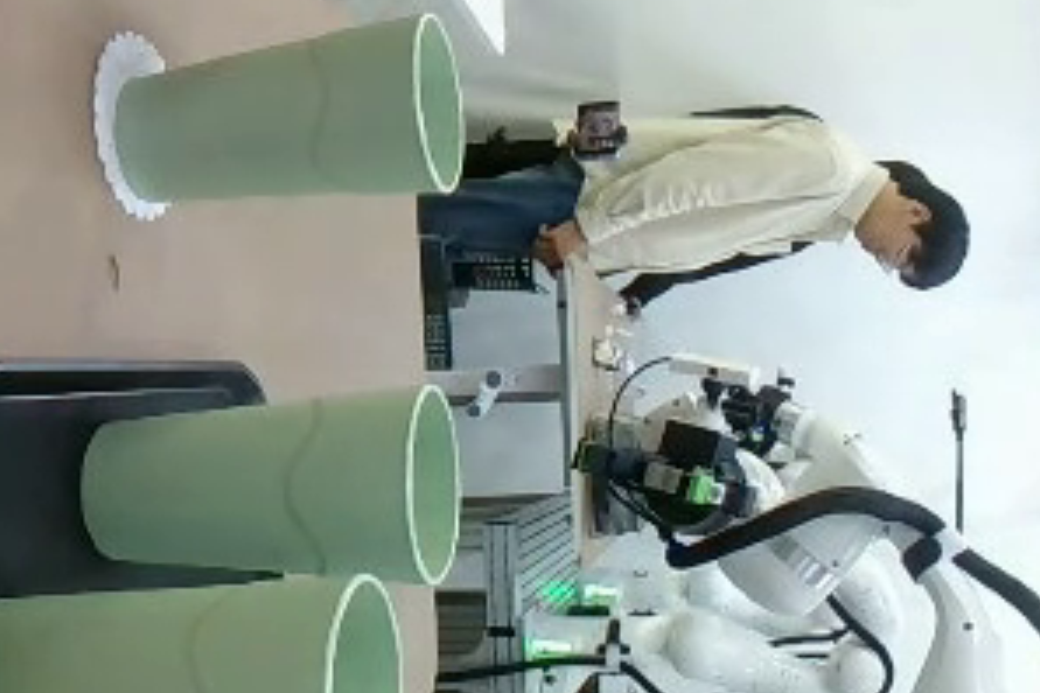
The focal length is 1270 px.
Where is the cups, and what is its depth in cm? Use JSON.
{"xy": [285, 113], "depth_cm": 57.7}
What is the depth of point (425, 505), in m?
0.531
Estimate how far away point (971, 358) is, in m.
3.253
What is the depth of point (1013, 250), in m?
3.176
